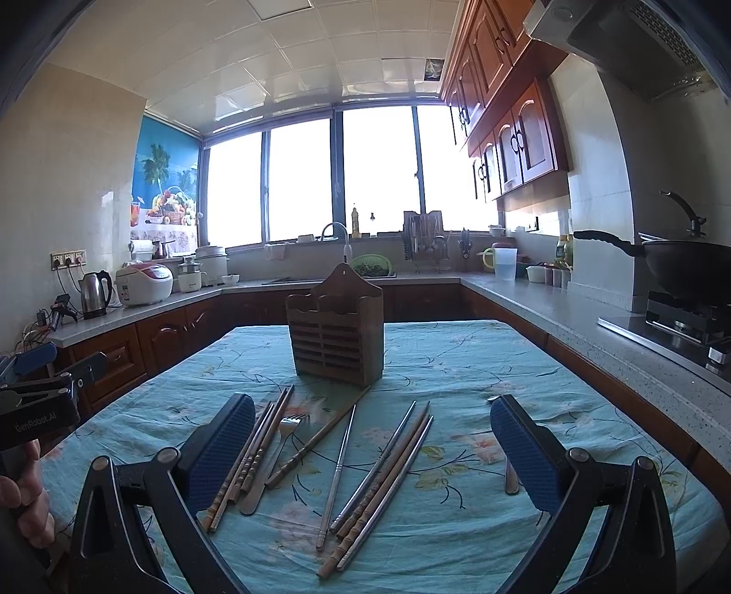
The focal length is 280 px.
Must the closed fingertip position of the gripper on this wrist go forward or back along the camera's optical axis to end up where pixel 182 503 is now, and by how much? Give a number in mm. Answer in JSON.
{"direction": "back", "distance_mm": 87}

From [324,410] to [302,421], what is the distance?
0.119ft

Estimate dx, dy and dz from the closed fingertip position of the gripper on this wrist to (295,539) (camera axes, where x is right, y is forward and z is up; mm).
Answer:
(-59, 29, -138)

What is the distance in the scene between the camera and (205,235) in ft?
7.348

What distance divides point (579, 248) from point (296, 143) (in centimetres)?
226.4

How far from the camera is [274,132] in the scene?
2055 millimetres

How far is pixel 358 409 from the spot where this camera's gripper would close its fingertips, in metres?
0.250

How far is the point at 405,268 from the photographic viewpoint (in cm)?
191.9

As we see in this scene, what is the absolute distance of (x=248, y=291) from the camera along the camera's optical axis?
61.55 inches

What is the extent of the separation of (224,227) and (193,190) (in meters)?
0.497

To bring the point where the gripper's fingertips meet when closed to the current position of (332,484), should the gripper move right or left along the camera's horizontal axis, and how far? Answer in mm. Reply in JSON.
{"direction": "left", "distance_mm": 37}

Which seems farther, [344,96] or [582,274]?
[344,96]

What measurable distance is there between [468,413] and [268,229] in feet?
7.577

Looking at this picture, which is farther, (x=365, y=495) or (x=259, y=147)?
(x=259, y=147)

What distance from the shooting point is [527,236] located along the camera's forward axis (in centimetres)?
164.9

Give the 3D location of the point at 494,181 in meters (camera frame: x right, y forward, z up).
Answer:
(0.744, 1.453, 0.795)

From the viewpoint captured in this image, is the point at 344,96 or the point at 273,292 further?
the point at 344,96

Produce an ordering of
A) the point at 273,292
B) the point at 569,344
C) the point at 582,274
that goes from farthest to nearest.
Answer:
the point at 273,292 > the point at 582,274 > the point at 569,344

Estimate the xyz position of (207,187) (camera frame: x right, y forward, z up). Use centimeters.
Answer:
(-156.8, 216.3, 120.1)

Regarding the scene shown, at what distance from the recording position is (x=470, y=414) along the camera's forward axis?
32.4cm

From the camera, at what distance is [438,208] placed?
2.079 metres

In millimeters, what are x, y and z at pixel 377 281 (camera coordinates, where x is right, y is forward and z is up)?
(30, 1496, 167)

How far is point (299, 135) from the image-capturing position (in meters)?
2.050

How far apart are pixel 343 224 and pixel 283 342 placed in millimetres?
1668

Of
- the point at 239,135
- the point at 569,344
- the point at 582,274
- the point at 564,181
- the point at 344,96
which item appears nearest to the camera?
the point at 569,344

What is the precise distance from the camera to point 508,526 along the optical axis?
0.501 feet

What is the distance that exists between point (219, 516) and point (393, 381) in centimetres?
32.3
